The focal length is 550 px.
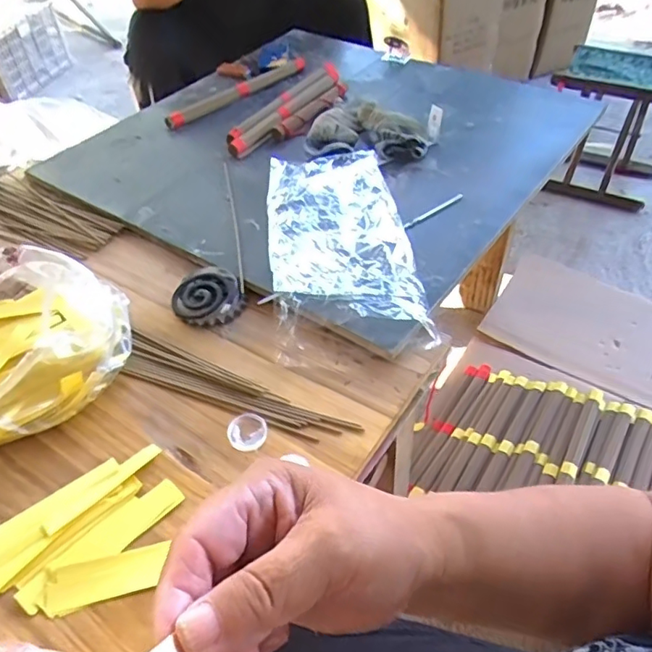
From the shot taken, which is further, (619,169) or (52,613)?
(619,169)

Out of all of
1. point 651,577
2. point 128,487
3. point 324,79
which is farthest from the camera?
point 324,79

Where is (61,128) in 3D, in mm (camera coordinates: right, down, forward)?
(-547, -408, 1130)

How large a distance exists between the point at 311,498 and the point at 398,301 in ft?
1.355

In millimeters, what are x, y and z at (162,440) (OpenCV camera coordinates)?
(-159, 111, 532)

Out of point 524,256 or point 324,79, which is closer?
point 324,79

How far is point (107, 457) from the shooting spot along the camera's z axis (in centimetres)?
52.0

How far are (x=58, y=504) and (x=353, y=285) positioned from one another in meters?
0.359

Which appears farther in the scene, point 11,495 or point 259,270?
point 259,270

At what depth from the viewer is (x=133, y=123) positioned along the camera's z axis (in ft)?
3.185

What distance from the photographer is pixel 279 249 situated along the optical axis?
664 mm

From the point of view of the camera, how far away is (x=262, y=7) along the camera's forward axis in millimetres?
1256

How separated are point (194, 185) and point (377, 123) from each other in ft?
0.991

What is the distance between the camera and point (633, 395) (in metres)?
1.046

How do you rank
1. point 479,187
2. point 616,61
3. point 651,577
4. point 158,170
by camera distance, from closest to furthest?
point 651,577
point 479,187
point 158,170
point 616,61

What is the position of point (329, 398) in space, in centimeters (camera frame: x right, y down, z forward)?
(0.3, 7.3, 55.5)

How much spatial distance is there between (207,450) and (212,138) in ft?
1.957

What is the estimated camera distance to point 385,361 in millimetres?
580

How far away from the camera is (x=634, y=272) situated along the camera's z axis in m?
1.250

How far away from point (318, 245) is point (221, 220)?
0.164 m

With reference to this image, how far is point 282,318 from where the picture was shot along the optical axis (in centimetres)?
58.9

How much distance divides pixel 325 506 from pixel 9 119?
50.41 inches

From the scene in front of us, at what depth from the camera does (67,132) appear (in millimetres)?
1132
